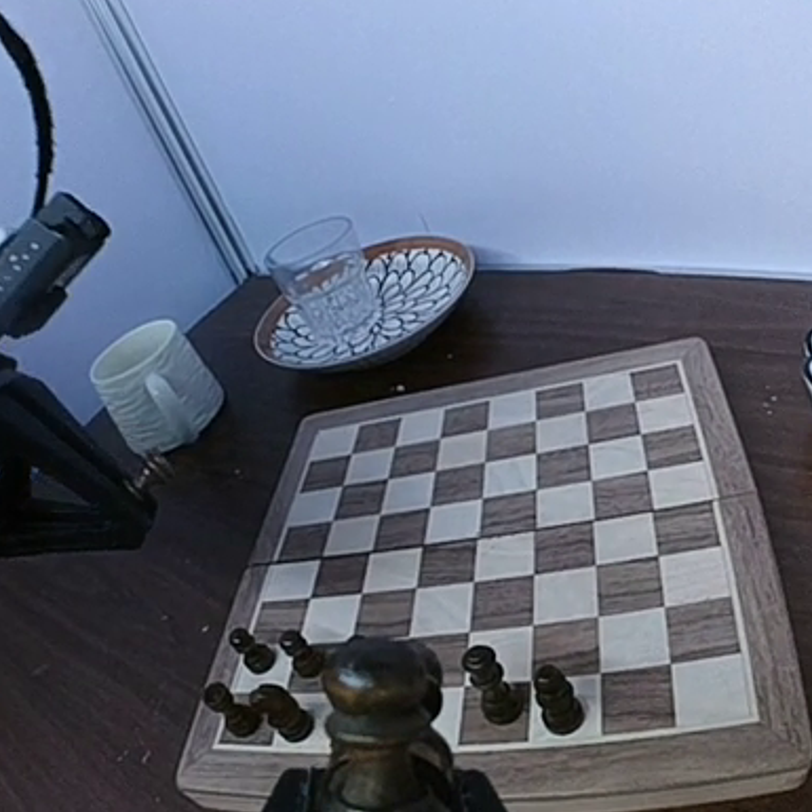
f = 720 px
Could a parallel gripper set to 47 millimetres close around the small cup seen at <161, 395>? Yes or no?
No.

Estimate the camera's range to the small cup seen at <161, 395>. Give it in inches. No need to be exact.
Depth: 22 inches.

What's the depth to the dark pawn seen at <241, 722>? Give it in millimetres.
The camera is 320 millimetres from the dark pawn seen at <241, 722>.

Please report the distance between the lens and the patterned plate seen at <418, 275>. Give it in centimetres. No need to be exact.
I'd say 66 centimetres.

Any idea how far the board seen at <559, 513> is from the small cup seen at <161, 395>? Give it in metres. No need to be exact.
About 0.34 metres apart.

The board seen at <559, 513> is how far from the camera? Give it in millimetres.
The depth is 361 millimetres.

